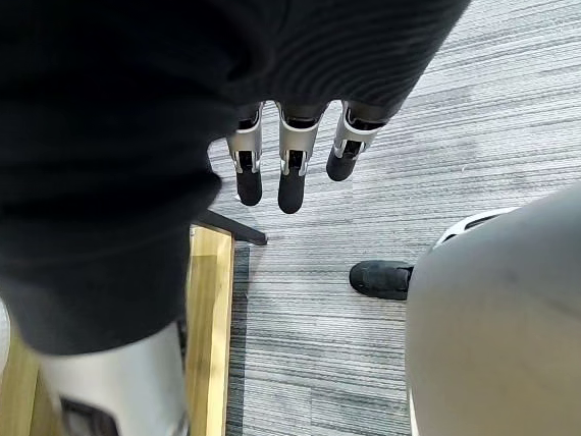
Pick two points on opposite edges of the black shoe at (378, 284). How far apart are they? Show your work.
Actual size ≈ 6.2 cm
Endpoints: (377, 298), (382, 261)
Size in the image = √((382 - 377)² + (298 - 261)²) = 37 px
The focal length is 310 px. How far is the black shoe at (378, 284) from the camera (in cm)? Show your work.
Distance = focal length × actual size / size in the image = 310 × 6.2 / 37 = 51.9 cm
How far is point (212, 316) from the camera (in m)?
0.543
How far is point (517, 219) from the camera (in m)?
0.134
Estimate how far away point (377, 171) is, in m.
0.569
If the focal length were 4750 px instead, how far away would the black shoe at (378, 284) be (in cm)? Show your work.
Distance = focal length × actual size / size in the image = 4750 × 6.2 / 37 = 795.9 cm
